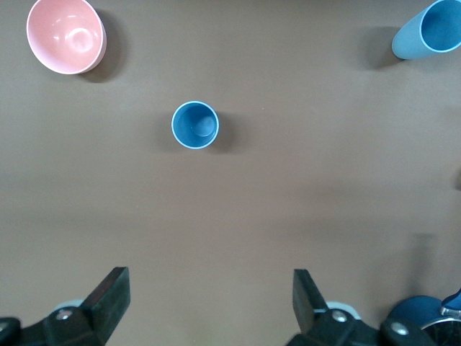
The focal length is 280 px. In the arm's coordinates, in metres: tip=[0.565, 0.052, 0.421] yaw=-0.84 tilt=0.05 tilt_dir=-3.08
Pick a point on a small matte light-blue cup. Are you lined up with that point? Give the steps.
Small matte light-blue cup: at (194, 122)
Where the gripper would land: (231, 171)
Offset right in the image ≈ -0.073 m
Offset up in the image ≈ 0.102 m
Image right, in the arm's axes = (cos(yaw), sin(yaw)) = (cos(-0.84), sin(-0.84)) = (0.667, -0.745)
Image up, in the arm's axes = (-sin(yaw), cos(yaw)) = (0.745, 0.667)
Move = offset right * image right + offset up * image up = -0.073 * (0.667, -0.745) + 0.102 * (0.745, 0.667) = (0.027, 0.122) m
Target = tip + move = (0.565, 0.052) + (0.027, 0.122) = (0.592, 0.174) m
Length of the move = sqrt(0.027^2 + 0.122^2) = 0.125 m
Lined up (within 0.02 m)? 0.125 >= 0.02, so no
